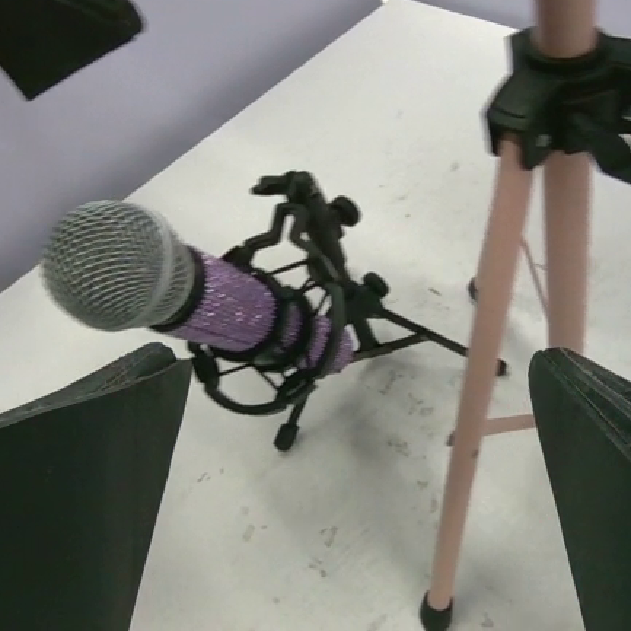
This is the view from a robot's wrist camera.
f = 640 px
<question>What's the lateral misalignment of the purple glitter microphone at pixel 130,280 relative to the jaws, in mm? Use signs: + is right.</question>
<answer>-85</answer>
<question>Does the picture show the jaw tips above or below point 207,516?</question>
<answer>Above</answer>
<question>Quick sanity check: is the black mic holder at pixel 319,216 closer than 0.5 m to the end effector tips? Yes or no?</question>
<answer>Yes</answer>
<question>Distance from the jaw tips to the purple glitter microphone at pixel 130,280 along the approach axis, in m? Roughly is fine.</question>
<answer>0.07</answer>
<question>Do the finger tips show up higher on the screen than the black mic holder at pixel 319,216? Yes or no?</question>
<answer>No</answer>
